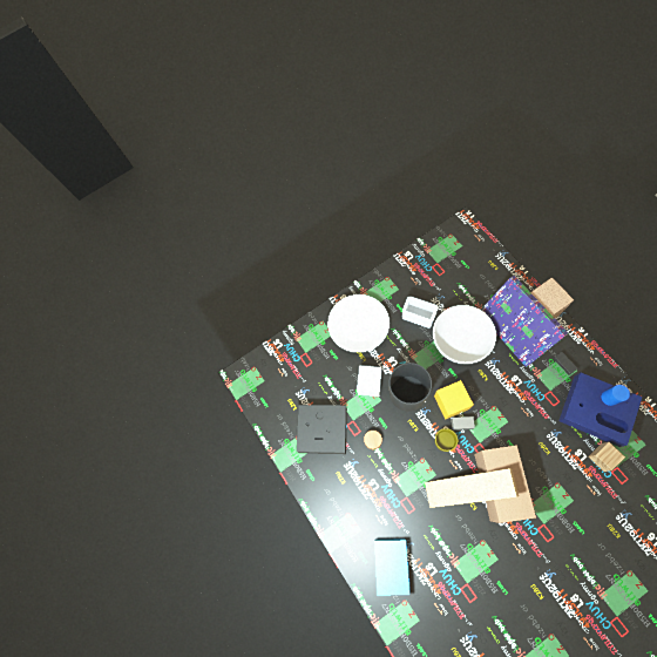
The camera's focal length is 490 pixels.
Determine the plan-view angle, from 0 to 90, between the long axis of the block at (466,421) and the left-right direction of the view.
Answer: 2°
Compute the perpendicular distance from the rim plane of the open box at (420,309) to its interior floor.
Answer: 35 mm
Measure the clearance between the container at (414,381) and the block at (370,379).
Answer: 21 mm
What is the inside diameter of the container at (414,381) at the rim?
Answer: 85 mm
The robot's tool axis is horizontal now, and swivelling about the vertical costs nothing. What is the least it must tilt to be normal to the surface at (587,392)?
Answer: 90°
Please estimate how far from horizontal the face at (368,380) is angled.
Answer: 0°
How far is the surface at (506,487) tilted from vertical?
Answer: 53°
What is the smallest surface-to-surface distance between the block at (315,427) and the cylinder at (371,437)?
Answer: 41 mm
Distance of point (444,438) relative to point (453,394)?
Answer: 104 mm
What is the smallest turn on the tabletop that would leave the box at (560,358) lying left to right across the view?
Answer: 55°
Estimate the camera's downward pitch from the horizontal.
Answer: 70°
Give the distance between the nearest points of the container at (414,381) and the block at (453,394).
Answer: 16 mm
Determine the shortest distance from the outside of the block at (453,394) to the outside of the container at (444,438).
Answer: 24 mm
